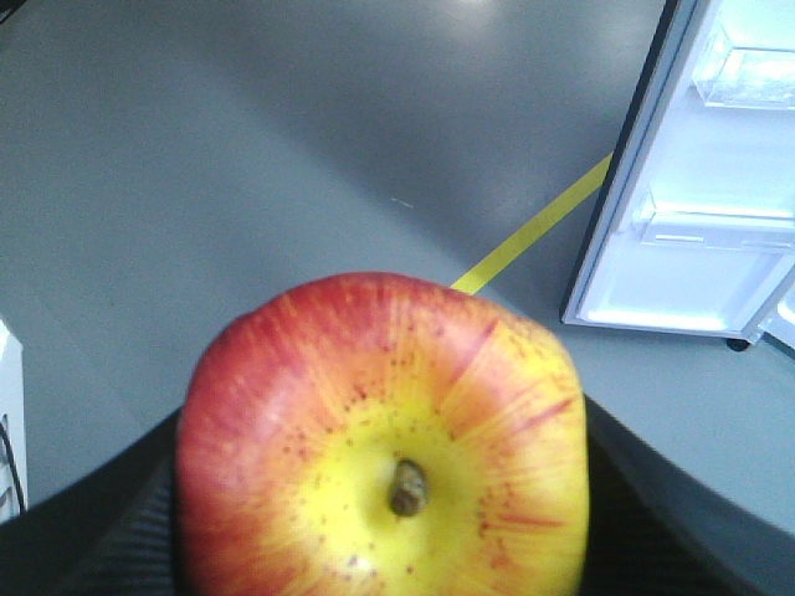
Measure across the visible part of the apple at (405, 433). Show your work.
True size ≈ 6.3 cm
Edge pixels: (178, 433), (585, 433)
Size in pixels = 585 − 178 = 407 px
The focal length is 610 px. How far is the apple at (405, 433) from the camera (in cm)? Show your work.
Distance = focal length × true size / size in pixels = 610 × 6.3 / 407 = 9.4 cm
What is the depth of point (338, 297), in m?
0.108
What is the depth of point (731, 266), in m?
1.147
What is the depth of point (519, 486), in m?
0.091
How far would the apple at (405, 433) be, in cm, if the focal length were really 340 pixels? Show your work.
Distance = focal length × true size / size in pixels = 340 × 6.3 / 407 = 5.3 cm
